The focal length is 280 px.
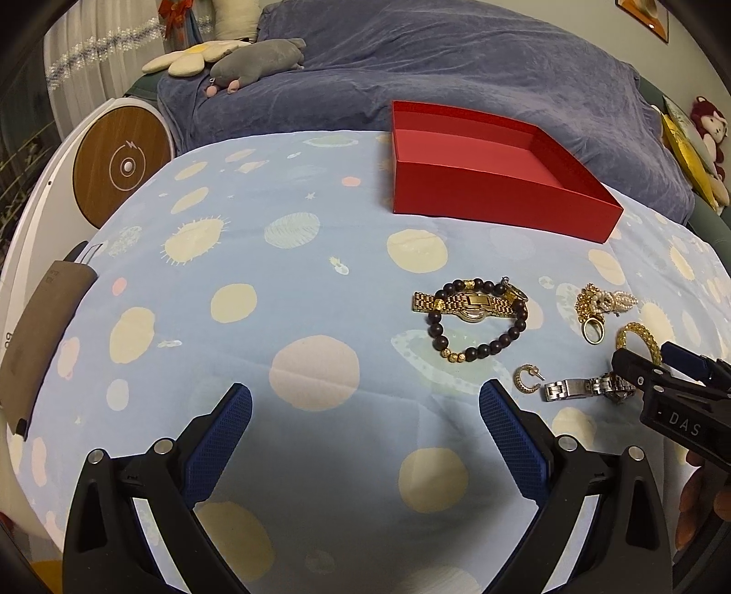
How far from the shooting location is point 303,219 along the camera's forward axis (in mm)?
227

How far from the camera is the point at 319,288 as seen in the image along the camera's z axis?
18.2 centimetres

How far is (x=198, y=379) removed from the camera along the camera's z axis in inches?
5.55

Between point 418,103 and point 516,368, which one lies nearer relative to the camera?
point 516,368

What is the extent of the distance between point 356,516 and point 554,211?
271 millimetres

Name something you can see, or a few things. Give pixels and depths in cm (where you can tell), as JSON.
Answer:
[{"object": "small hoop earring", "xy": [528, 377]}, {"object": "silver watch", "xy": [585, 389], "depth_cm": 13.0}, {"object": "brown pouch", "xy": [41, 329]}, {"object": "dark bead bracelet", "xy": [480, 320]}, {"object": "empty red box", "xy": [494, 169]}]

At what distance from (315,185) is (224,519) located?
0.914 ft

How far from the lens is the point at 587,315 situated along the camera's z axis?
6.59 inches

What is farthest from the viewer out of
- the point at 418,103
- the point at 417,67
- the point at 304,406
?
the point at 417,67

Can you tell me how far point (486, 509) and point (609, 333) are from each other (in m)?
0.16

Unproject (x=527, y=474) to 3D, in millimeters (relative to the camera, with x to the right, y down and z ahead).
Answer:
(49, 51, 66)

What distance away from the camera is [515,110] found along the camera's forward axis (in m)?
0.60

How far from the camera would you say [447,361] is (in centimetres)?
15.1

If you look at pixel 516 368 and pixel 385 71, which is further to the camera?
pixel 385 71

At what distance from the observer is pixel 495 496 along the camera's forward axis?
104mm

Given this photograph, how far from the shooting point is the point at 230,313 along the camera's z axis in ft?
0.56

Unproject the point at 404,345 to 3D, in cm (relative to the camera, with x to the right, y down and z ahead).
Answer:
(2.1, 2.1, 15.7)

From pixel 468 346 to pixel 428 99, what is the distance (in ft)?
2.60
